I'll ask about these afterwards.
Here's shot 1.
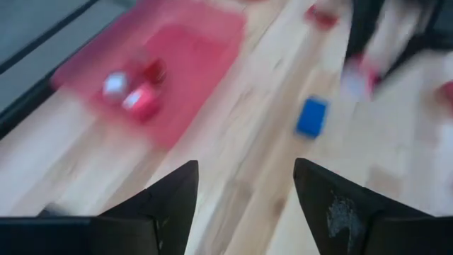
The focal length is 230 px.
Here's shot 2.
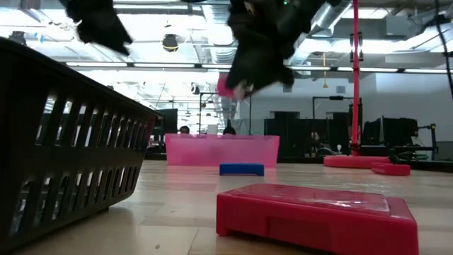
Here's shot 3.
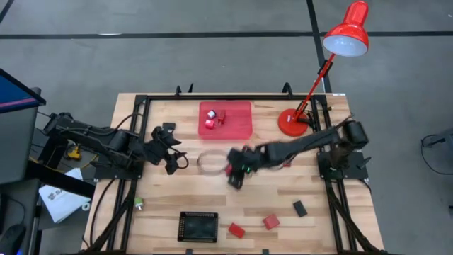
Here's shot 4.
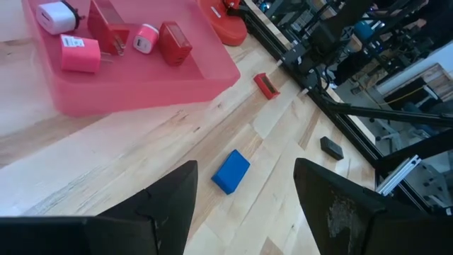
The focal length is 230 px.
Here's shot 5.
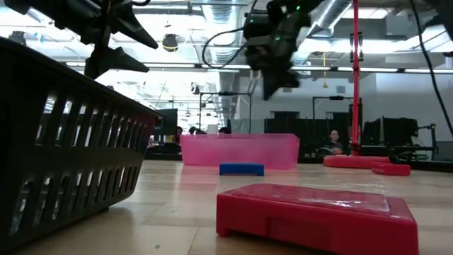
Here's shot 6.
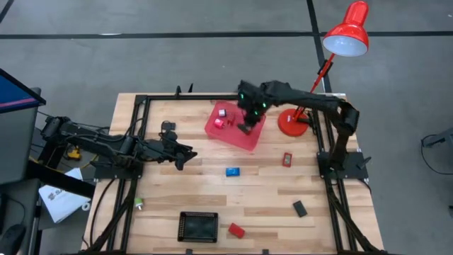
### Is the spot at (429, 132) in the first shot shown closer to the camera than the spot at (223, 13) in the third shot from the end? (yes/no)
yes

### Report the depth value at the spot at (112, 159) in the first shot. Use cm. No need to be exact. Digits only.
33

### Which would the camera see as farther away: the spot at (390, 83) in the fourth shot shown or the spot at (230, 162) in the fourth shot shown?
spot at (390, 83) in the fourth shot shown

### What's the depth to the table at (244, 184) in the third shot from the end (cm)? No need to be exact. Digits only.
36

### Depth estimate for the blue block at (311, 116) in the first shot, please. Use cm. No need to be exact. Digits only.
35

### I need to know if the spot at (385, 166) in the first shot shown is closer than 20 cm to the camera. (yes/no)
no

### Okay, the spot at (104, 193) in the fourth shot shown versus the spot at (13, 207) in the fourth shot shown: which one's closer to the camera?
spot at (13, 207) in the fourth shot shown

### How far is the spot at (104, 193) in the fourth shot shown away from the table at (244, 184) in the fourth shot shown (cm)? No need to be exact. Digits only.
20

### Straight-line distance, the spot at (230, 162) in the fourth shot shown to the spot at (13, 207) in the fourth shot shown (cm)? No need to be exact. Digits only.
24

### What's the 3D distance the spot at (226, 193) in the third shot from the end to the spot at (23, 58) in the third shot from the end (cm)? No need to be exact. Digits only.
30

